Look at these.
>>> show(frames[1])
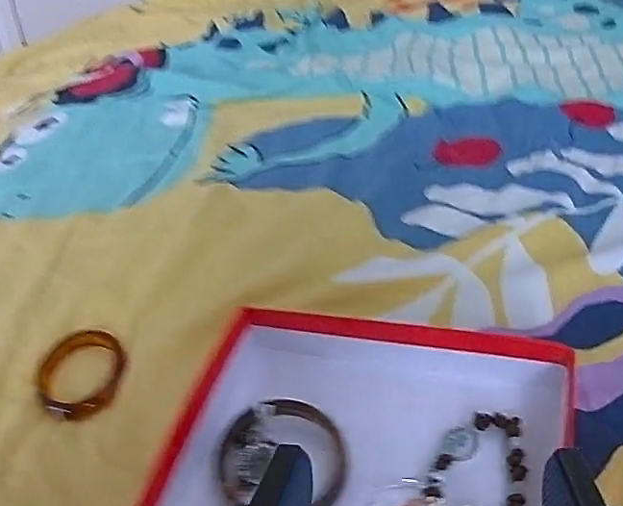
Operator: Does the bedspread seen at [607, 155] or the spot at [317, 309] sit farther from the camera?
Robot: the bedspread seen at [607, 155]
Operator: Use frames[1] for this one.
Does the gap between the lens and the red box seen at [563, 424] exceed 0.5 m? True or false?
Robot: false
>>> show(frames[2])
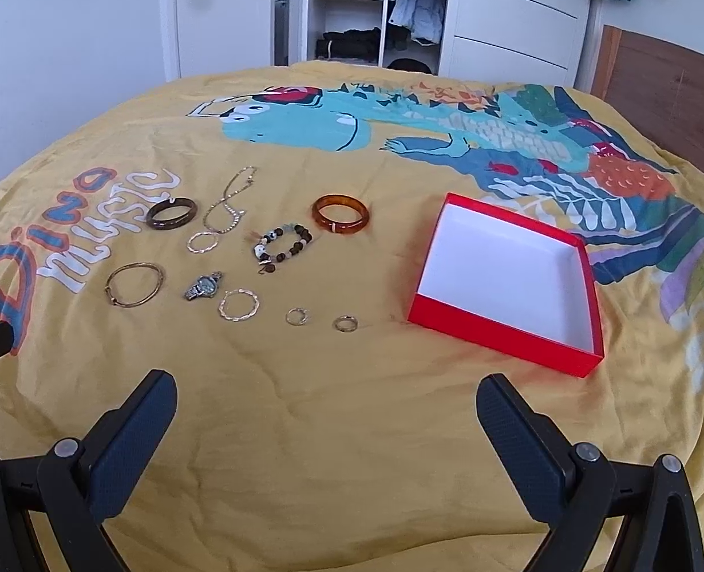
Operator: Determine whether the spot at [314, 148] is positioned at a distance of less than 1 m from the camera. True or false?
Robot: true
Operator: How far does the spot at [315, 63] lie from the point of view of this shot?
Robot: 1.140 m
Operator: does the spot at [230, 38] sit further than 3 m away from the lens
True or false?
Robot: false
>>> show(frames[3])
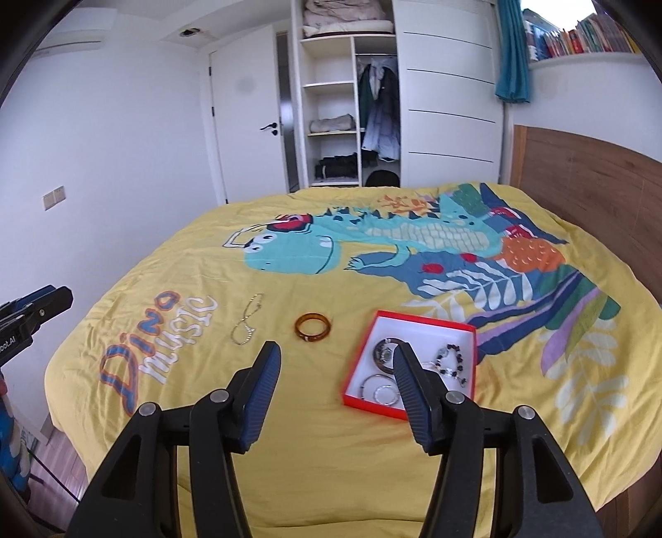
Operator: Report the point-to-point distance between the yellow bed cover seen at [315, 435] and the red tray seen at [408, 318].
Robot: 0.286 m
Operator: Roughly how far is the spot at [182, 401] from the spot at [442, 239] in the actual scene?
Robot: 0.863 m
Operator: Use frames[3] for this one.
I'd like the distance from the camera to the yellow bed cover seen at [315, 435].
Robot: 0.338 m
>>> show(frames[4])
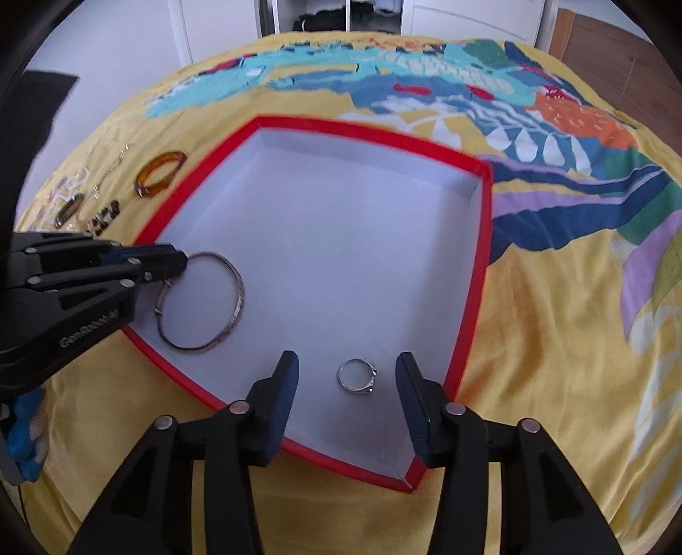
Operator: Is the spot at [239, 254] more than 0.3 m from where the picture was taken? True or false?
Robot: false
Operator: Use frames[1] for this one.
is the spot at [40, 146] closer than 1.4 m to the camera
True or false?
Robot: true
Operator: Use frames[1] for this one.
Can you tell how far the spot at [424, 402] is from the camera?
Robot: 0.332 m
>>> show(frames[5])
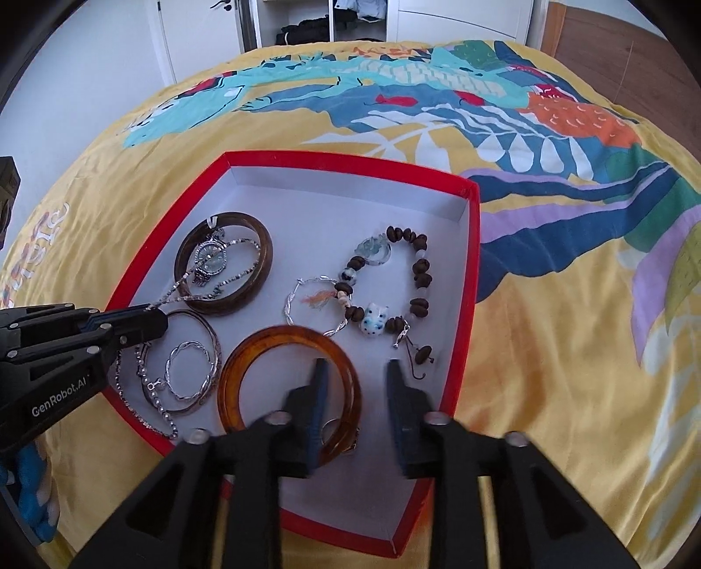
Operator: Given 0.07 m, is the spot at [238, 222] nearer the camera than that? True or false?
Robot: false
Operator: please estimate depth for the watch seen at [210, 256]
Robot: 0.172 m
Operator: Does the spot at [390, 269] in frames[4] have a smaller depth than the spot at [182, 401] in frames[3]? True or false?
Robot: true
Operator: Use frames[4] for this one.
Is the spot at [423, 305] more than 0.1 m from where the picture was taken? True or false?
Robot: true
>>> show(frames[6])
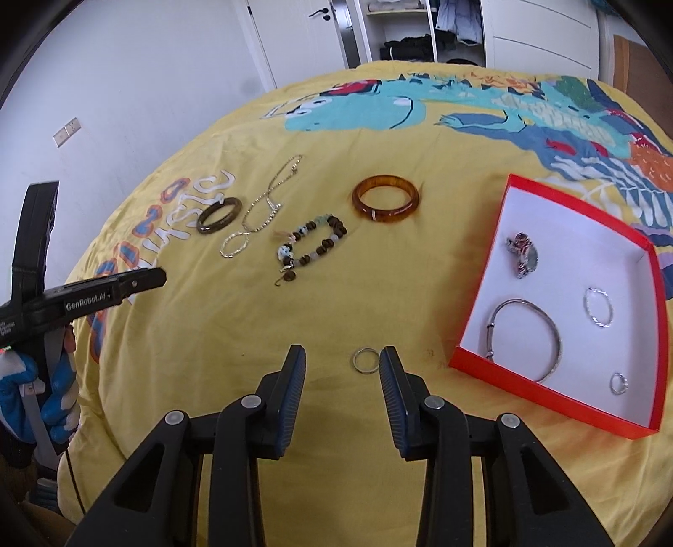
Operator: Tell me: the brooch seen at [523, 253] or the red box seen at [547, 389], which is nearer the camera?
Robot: the red box
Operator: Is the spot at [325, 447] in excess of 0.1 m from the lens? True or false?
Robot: true
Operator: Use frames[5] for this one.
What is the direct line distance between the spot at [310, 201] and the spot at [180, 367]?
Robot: 0.150 m
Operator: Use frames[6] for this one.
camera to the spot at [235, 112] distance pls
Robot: 0.830 m
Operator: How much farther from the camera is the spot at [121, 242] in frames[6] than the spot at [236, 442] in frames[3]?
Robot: 0.324 m
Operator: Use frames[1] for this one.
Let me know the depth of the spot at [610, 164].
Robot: 0.471 m
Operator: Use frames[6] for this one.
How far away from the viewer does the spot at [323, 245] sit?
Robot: 0.248 m
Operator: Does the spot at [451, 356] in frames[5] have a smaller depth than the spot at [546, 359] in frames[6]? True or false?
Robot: true
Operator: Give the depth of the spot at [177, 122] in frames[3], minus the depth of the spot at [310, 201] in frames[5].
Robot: 1.441 m
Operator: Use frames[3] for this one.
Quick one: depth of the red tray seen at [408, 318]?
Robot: 0.496 m
